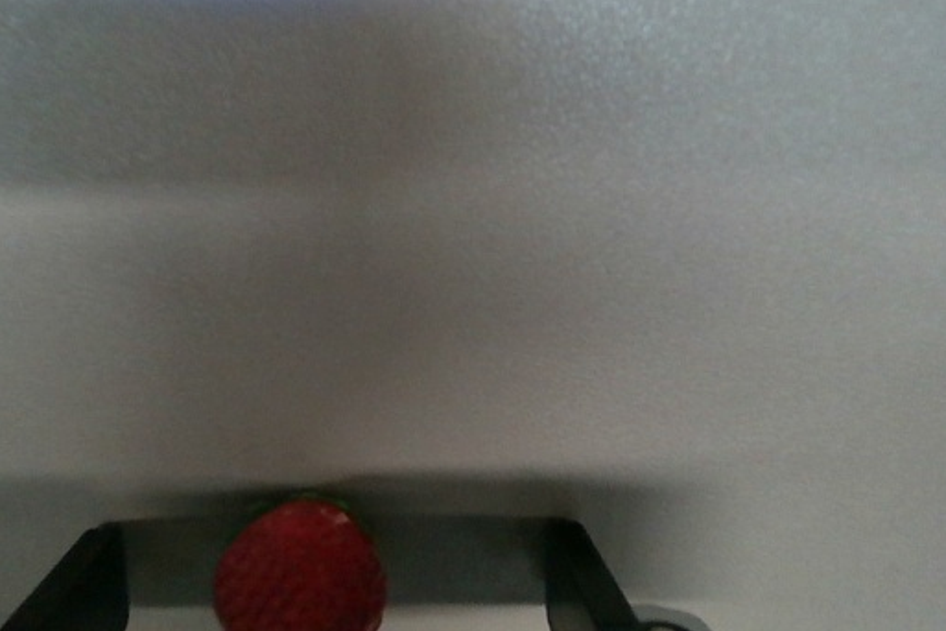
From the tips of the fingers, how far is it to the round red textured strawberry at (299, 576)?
Distance is 41 millimeters.
